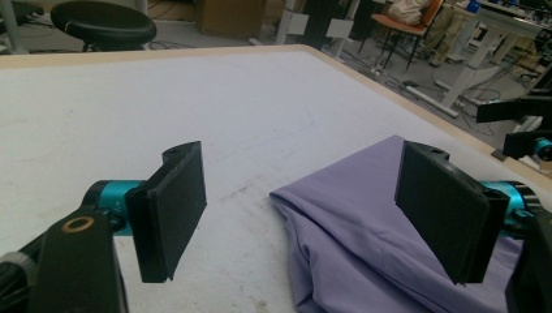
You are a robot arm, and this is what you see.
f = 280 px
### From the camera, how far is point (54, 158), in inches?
Roughly 8 in from the viewpoint.

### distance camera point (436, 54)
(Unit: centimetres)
Estimated at 364 cm.

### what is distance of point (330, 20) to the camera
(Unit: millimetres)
I'd say 1338 mm.

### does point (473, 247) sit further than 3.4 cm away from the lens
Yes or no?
yes

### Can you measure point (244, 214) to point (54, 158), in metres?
They're about 0.14 m apart.

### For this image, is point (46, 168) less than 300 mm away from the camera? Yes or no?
yes

